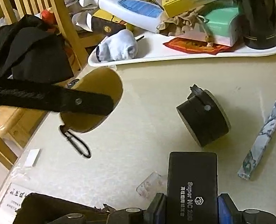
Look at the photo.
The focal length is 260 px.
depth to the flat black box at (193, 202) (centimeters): 13
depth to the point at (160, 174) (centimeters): 32
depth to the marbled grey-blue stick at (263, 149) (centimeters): 27
